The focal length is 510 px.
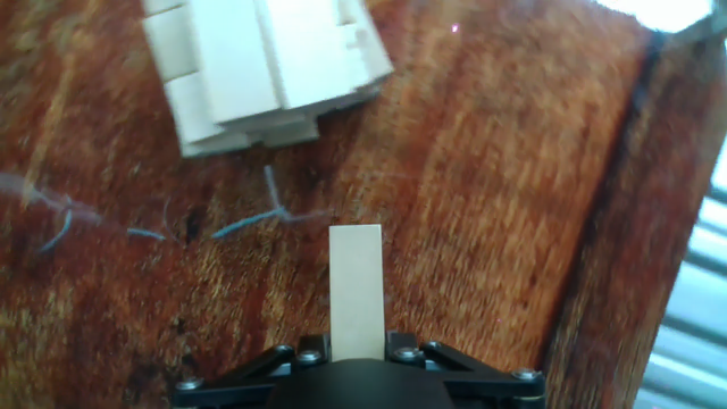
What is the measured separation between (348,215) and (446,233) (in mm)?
57

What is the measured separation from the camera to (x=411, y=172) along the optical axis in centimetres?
29.0

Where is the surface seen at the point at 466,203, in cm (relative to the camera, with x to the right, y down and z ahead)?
(5.7, 0.2, 29.1)

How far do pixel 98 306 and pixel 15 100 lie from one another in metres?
0.121

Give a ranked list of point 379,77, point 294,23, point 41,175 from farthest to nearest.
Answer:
1. point 41,175
2. point 379,77
3. point 294,23

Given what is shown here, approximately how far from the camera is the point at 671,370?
299 millimetres

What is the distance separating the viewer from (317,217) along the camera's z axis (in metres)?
0.289

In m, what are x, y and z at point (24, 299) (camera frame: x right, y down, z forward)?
(-0.188, 0.055, 0.283)

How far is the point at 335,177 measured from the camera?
288 mm

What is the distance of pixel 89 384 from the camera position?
0.286 m

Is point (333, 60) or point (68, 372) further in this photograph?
point (68, 372)

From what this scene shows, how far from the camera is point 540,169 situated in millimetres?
292

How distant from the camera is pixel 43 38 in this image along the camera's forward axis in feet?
0.918

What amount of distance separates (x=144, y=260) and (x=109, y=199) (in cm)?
3.9

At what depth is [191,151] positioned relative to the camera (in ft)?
0.694

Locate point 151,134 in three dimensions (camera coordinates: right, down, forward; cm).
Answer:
(-11.8, -3.6, 28.3)

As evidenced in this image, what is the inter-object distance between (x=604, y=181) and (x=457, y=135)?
0.088 meters

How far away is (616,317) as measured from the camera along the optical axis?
296 millimetres

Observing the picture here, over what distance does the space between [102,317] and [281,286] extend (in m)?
0.099

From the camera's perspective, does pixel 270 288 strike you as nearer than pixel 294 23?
No

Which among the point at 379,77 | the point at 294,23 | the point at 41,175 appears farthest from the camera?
the point at 41,175

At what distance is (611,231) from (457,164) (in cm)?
9.6

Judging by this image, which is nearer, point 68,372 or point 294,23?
point 294,23
